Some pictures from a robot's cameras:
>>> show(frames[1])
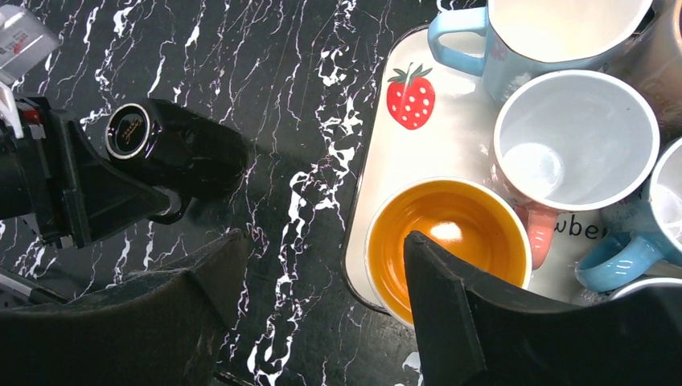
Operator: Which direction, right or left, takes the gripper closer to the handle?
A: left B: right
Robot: B: right
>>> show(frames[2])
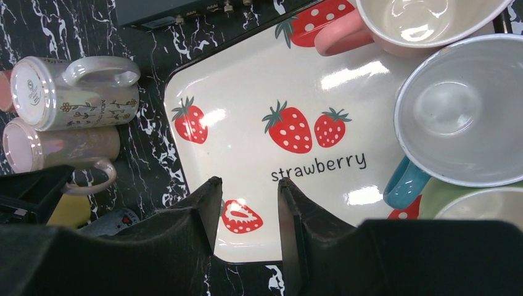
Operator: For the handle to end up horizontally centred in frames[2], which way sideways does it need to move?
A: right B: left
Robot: B: left
